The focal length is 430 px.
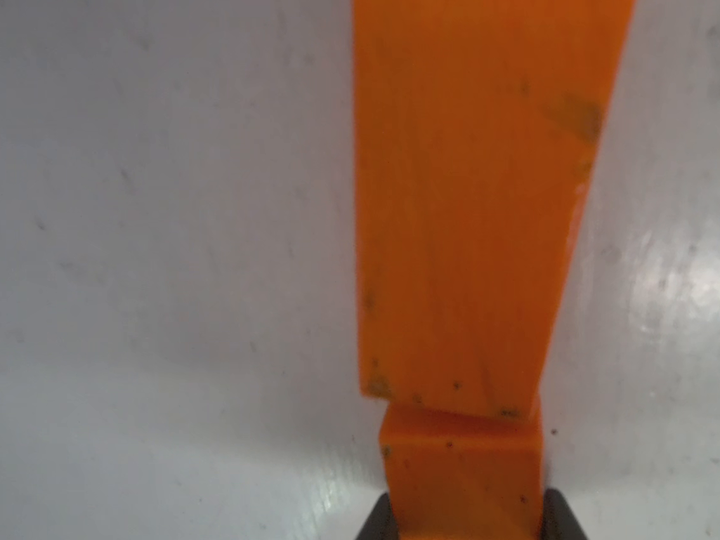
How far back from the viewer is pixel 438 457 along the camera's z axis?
0.071 metres

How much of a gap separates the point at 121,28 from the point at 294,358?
0.057m

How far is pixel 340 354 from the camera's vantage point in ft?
0.282

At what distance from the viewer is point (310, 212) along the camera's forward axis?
73 mm

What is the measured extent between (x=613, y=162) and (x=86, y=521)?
0.160m

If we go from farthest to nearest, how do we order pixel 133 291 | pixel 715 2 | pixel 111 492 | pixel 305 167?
pixel 111 492 > pixel 133 291 > pixel 305 167 > pixel 715 2

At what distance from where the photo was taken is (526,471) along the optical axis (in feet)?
0.221

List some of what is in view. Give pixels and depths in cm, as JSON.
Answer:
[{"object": "short orange wooden block", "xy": [461, 519], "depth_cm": 7.7}, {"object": "white tabletop", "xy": [68, 186], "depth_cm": 8.4}]

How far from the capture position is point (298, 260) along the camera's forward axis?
0.078 meters

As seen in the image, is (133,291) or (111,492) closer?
(133,291)

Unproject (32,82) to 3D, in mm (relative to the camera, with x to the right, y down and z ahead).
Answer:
(-48, -27, 76)

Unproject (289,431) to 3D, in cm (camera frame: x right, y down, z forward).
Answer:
(-1.4, 3.4, 10.1)

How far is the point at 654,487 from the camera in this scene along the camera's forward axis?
0.080 metres

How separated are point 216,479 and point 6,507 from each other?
6.9 cm

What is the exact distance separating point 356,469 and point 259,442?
0.023m

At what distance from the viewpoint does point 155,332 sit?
3.76 inches

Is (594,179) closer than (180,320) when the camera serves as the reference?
Yes

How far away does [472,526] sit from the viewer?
7.7cm
